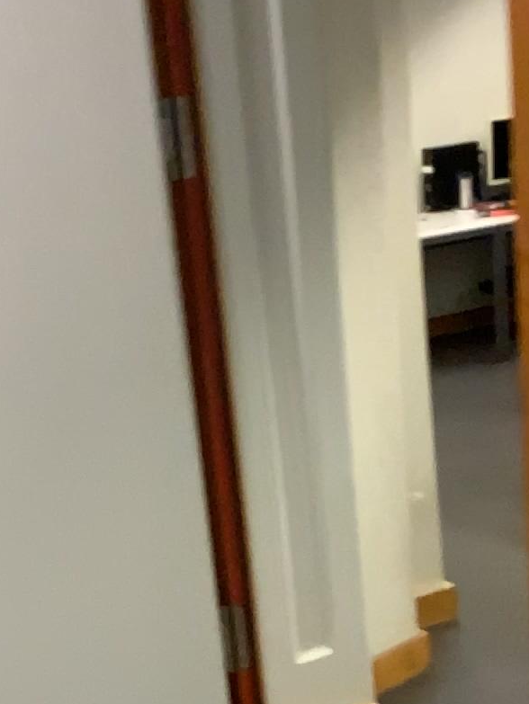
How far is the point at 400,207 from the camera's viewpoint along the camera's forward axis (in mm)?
3742

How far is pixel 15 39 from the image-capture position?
283 centimetres

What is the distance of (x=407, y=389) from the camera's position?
12.6 feet

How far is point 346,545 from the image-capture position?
3.45 m

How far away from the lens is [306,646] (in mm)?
3363

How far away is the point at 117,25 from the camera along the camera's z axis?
9.55 feet

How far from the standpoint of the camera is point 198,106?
3035 mm

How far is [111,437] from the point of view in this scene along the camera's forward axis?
3.01 metres
